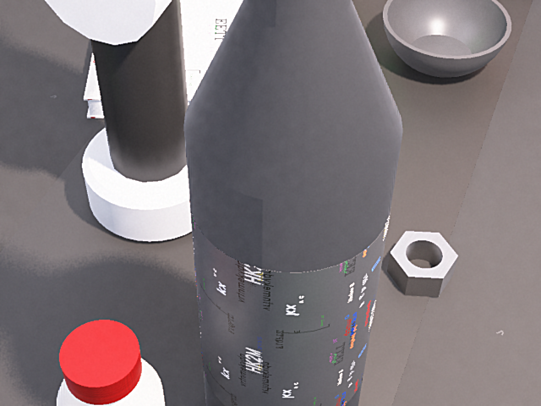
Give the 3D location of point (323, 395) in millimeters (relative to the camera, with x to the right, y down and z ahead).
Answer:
(22, 81, 381)

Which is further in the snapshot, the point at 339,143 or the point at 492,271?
the point at 492,271

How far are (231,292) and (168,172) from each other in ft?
0.59

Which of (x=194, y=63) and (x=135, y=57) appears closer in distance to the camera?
(x=135, y=57)

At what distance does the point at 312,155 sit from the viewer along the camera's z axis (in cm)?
28.1

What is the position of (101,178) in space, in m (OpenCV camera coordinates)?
(-0.094, -0.013, 0.503)

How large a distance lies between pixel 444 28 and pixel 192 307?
294mm

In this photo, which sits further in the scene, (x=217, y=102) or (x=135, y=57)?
(x=135, y=57)

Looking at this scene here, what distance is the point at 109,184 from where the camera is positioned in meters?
0.50

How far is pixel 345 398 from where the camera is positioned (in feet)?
1.30

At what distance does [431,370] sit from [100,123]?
268 mm

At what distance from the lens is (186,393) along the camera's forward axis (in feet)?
1.48

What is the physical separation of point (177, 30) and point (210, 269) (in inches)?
6.12

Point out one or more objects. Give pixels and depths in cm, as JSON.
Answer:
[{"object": "bowl", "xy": [446, 34], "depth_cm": 64.6}]

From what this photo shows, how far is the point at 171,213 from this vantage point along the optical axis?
49.9 cm

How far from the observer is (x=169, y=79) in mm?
456

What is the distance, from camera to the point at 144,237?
0.51 m

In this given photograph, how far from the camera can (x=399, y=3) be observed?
632 mm
